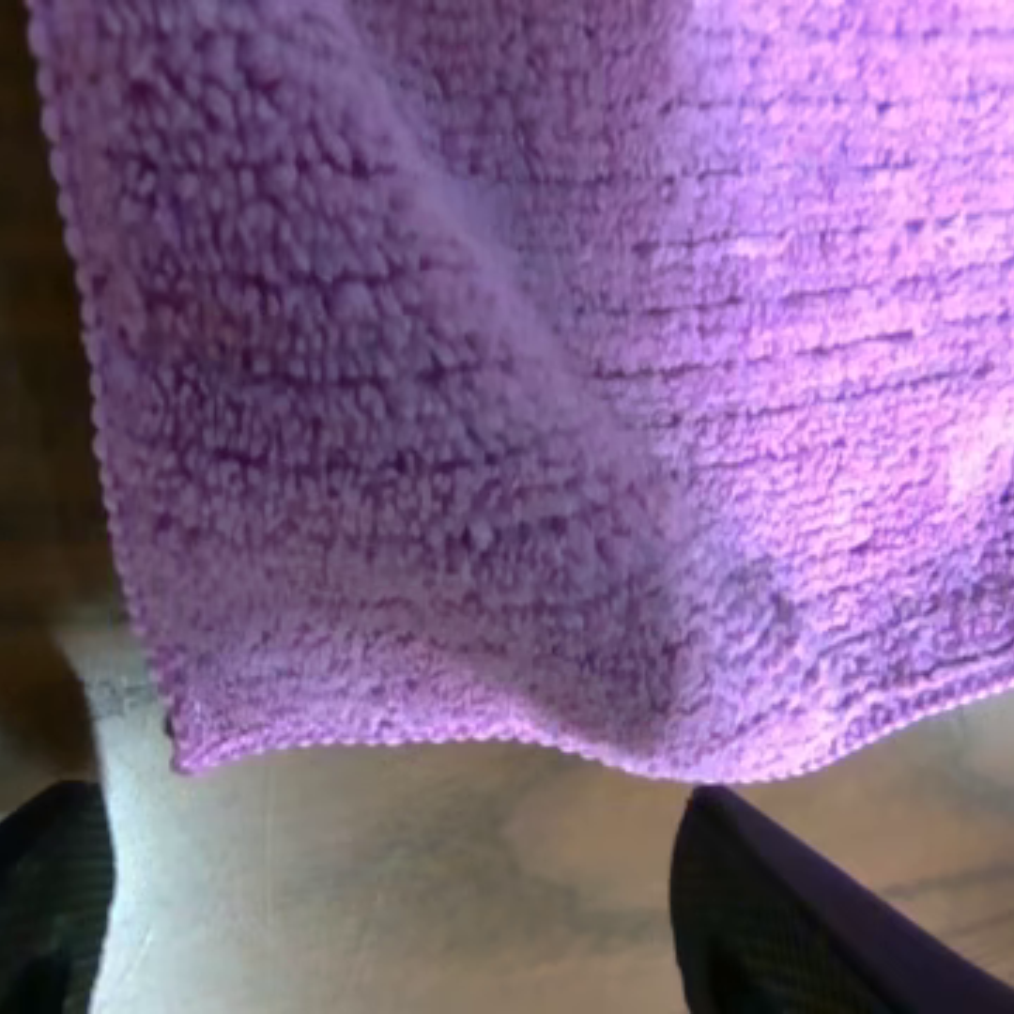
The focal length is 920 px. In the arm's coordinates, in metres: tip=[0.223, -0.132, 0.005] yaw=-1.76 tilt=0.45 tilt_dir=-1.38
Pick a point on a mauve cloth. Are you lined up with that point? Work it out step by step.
Mauve cloth: pixel (680, 339)
Going straight down, the gripper lands at: (314, 744)
Error right in the picture ≈ 0.044 m
Error up in the picture ≈ 0.048 m
Picture right, in the arm's axes = (cos(yaw), sin(yaw)) = (cos(-1.76), sin(-1.76)) = (-0.188, -0.982)
Picture up, in the arm's axes = (-sin(yaw), cos(yaw)) = (0.982, -0.188)
Move = error right × picture right + error up × picture up = 0.044 × (-0.188, -0.982) + 0.048 × (0.982, -0.188) = (0.039, -0.052) m
Goal = tip + move = (0.223, -0.132) + (0.039, -0.052) = (0.262, -0.184) m
Length of the move = √(0.039² + (-0.052)²) = 0.065 m
Lined up (within 0.02 m)? 0.065 ≥ 0.02, so no
